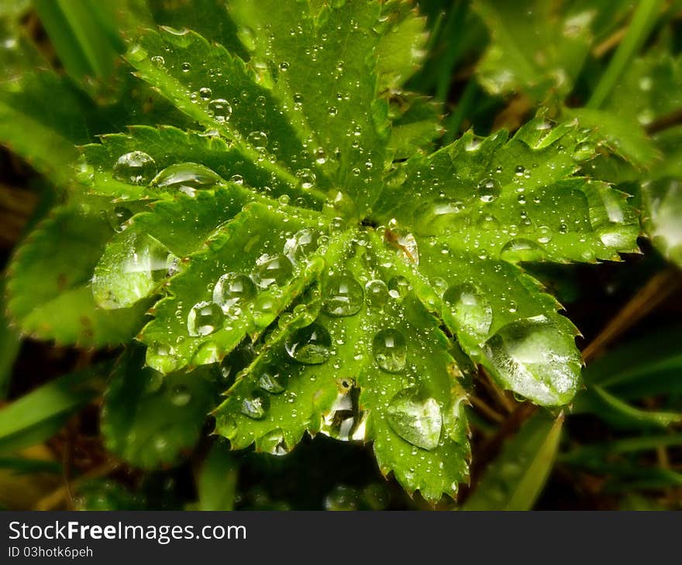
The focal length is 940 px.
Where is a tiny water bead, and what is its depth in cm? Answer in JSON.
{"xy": [535, 360], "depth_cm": 6.8}
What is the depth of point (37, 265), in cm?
7.7
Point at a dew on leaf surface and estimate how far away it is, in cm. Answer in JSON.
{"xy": [415, 418], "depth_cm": 6.7}
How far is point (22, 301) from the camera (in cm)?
7.6
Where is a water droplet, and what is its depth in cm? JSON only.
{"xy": [186, 177], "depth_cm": 7.0}
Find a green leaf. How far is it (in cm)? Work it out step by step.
Position in the image: (67, 282)
Edges: (55, 209), (80, 345)
Size in pixels = √((80 - 55)² + (345 - 209)²) = 138 px
Physical size ≈ 1.1 cm
Distance from the camera = focal length · physical size / size in pixels = 940 · 1.1 / 138 = 7.5 cm
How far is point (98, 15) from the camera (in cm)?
8.5
